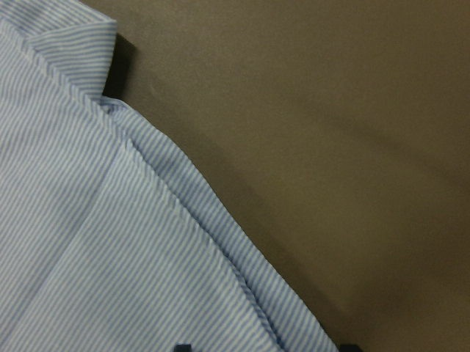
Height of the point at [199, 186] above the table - 0.0 cm.
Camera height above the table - 15.4 cm.
